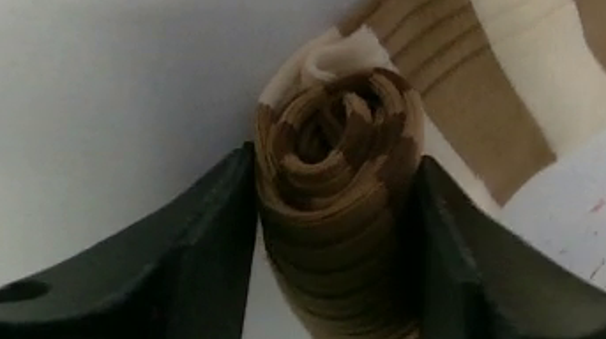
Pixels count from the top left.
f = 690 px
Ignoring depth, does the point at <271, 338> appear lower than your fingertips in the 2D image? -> yes
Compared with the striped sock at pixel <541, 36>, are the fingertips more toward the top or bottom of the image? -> bottom
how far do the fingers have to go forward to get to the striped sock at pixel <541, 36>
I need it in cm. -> 3.8
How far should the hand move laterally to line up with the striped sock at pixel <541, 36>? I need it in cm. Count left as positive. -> -5.0
